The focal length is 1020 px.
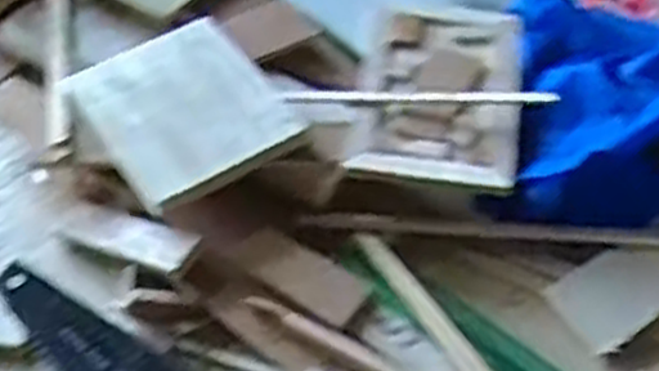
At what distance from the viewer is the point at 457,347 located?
0.701 m

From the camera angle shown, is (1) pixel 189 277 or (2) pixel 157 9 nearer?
(1) pixel 189 277

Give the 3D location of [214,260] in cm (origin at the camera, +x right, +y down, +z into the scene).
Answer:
(-8.5, 5.5, 75.4)

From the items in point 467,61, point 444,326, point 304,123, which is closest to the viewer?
point 444,326

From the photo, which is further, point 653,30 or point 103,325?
point 653,30

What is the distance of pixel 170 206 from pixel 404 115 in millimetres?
201

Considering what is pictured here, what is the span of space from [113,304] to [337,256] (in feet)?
0.559

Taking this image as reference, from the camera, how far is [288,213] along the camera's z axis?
2.574 ft

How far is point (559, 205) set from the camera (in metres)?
0.774

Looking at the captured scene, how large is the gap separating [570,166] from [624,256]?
8.0 centimetres

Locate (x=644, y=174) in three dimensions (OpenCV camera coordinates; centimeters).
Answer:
(24.4, -0.8, 79.3)

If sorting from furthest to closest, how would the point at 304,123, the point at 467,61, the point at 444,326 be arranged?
1. the point at 467,61
2. the point at 304,123
3. the point at 444,326

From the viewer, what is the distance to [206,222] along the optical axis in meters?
0.767

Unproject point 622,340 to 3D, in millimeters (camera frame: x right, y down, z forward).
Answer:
(215, 114, 749)

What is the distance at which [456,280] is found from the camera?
2.505 ft

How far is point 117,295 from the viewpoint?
0.746m

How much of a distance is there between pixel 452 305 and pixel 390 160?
4.77 inches

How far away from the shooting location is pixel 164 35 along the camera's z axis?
859 mm

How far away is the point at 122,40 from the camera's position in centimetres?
87.0

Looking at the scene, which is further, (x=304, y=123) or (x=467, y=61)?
(x=467, y=61)

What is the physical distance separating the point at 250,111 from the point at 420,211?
15.3cm

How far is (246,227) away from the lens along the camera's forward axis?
2.565 feet

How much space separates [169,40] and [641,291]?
0.428 meters
